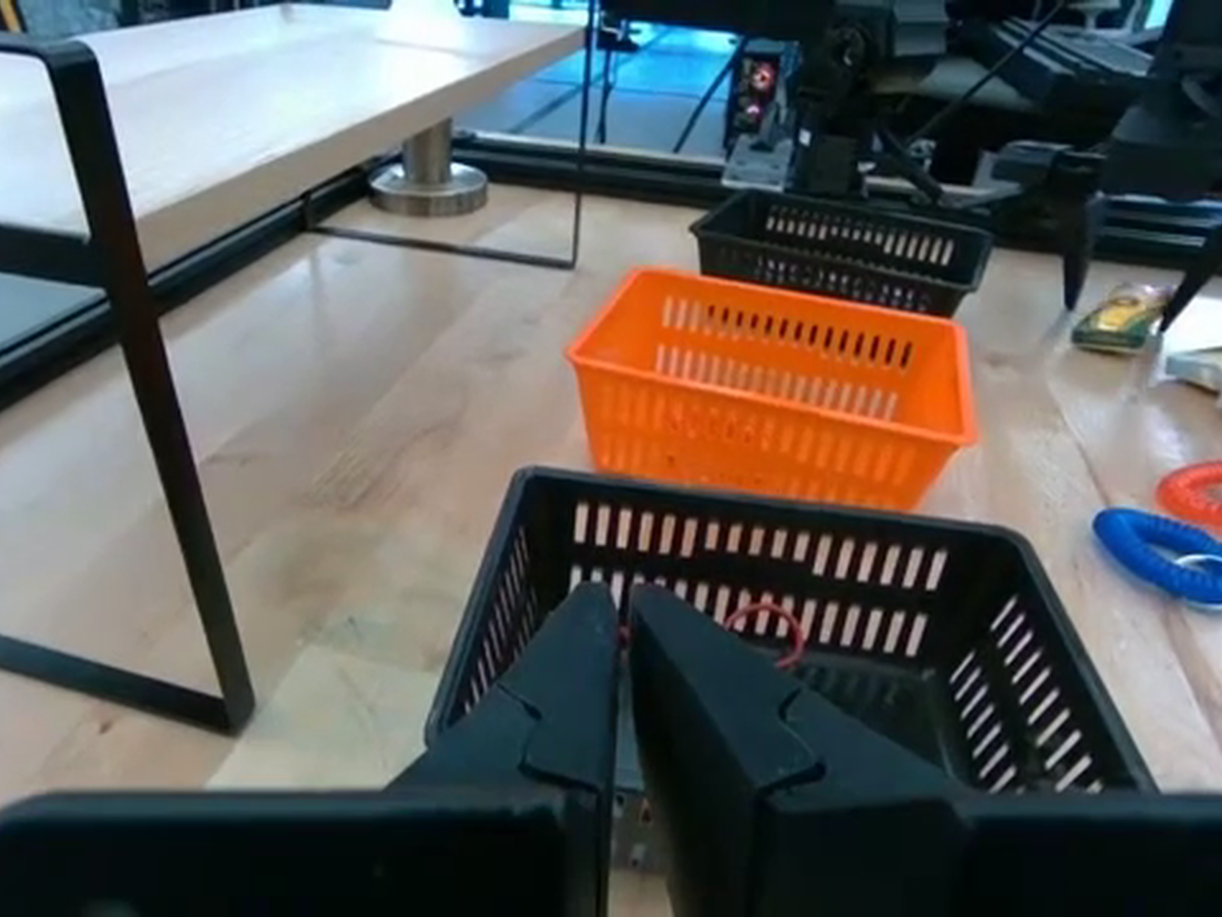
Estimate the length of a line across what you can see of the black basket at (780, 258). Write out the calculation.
Physical size ≈ 16.5 cm
Edges: (694, 224), (982, 276)
Apparent size = sqrt((982 - 694)^2 + (276 - 224)^2) = 293 px
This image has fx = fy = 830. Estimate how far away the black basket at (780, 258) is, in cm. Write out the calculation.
Distance = focal length * physical size / apparent size = 830 * 16.5 / 293 = 46.7 cm
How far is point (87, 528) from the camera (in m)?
0.320
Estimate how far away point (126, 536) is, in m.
0.316
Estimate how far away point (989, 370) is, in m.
0.461
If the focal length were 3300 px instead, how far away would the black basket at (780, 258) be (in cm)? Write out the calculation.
Distance = focal length * physical size / apparent size = 3300 * 16.5 / 293 = 185.8 cm
